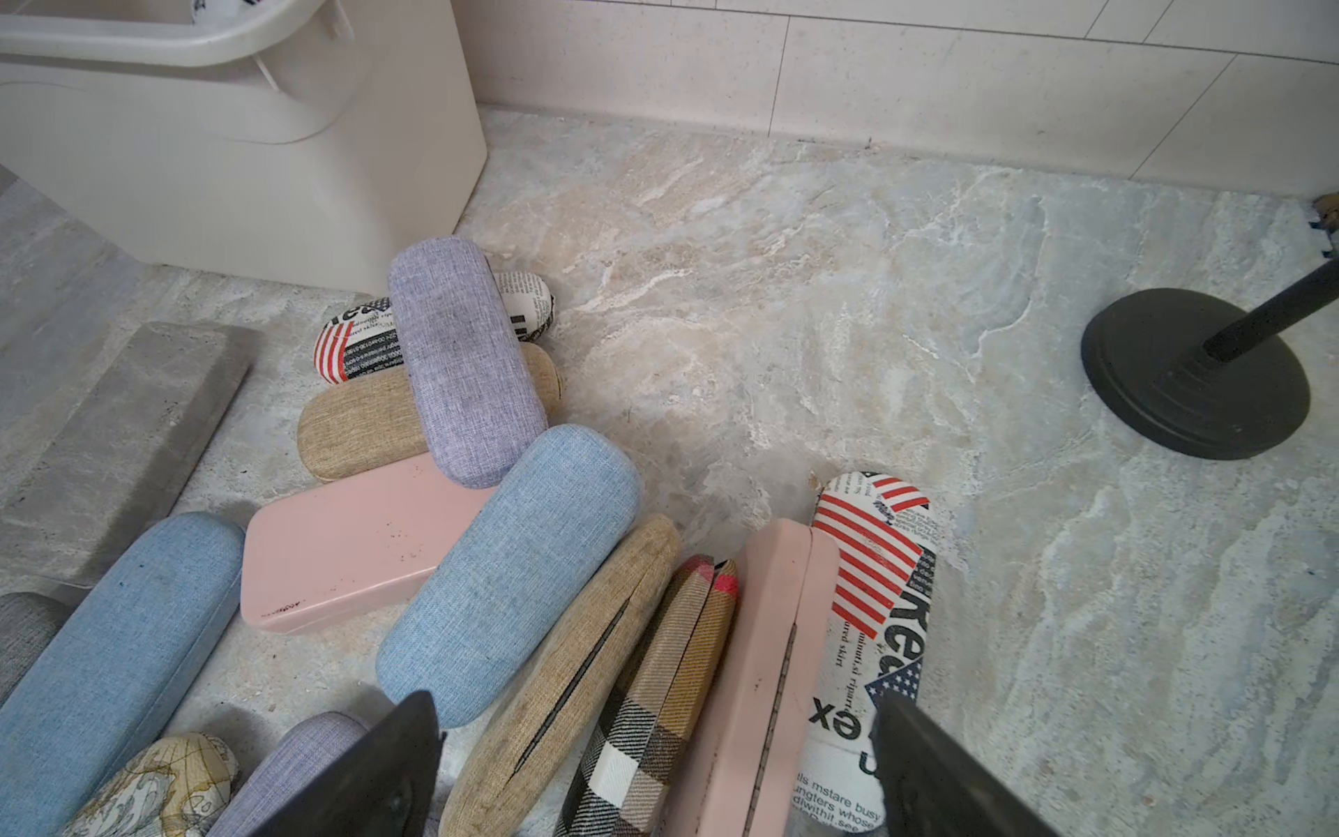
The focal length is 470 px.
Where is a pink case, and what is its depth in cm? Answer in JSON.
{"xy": [346, 545], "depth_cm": 26.0}
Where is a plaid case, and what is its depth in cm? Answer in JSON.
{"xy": [639, 739], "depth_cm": 18.8}
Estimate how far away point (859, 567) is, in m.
0.236
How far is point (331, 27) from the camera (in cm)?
24.4
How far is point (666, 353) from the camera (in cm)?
33.6
